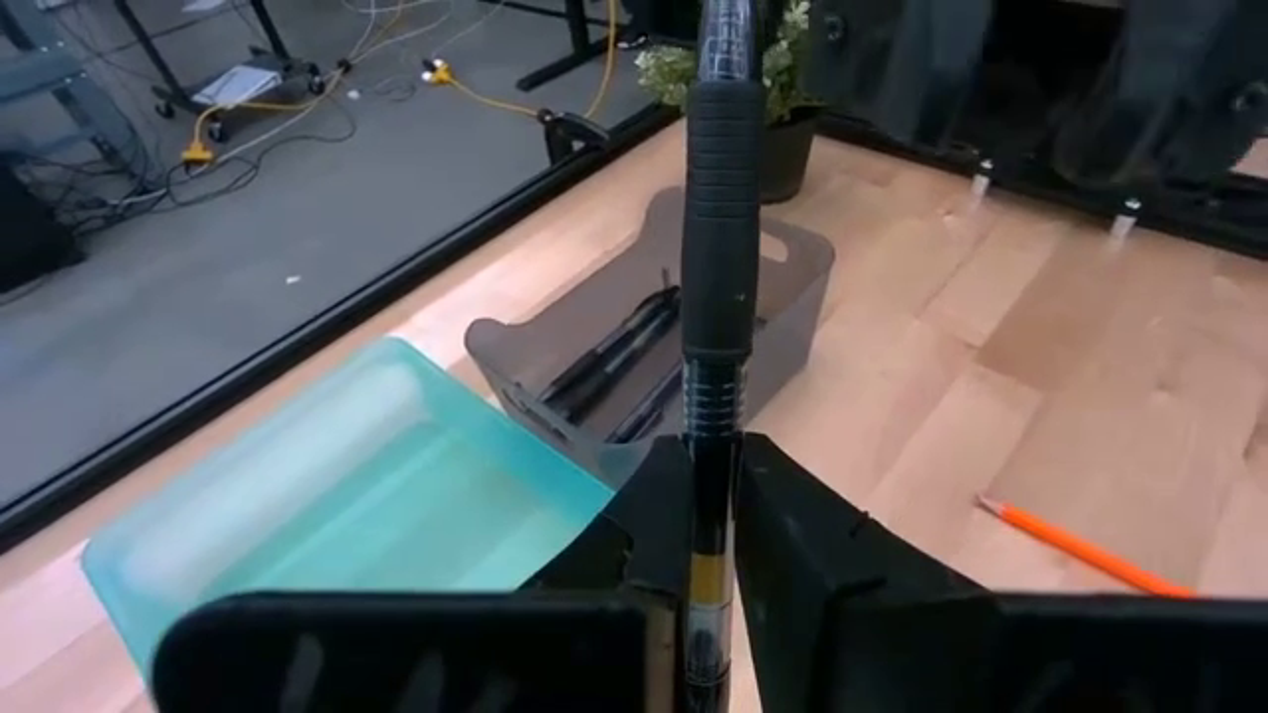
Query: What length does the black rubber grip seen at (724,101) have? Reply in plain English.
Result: In real life, the black rubber grip seen at (724,101) is about 0.036 m long.
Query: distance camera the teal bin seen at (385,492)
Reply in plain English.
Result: The distance from the camera to the teal bin seen at (385,492) comes out to 0.392 m.
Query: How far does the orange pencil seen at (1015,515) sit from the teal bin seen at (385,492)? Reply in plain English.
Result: Straight-line distance, the teal bin seen at (385,492) to the orange pencil seen at (1015,515): 0.361 m.
